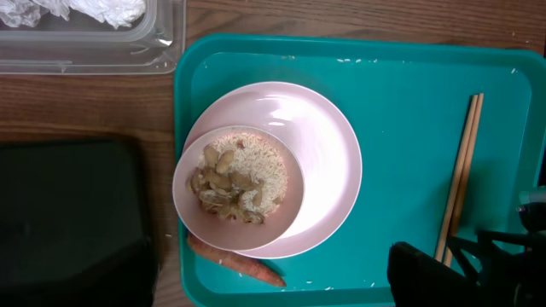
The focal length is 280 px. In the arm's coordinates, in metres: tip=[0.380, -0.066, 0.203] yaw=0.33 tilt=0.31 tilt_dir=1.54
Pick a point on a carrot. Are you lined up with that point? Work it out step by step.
Carrot: pixel (243, 264)
Spot straight below the gripper: (252, 157)
Offset right in the image: about -0.010 m
Offset up in the image: about -0.117 m
Image right, in the arm's axes = (cos(yaw), sin(yaw)) = (cos(0.33), sin(0.33)) = (0.946, 0.324)
Image up, in the arm's axes = (-sin(yaw), cos(yaw)) = (-0.324, 0.946)
Move = offset right * image right + offset up * image up = -0.010 * (0.946, 0.324) + (-0.117) * (-0.324, 0.946) = (0.028, -0.114) m
Goal = tip + move = (0.380, -0.066) + (0.028, -0.114) = (0.408, -0.180) m
Distance to move = sqrt(0.028^2 + (-0.114)^2) = 0.117 m
Lined up (within 0.02 m)? 0.117 >= 0.02, so no
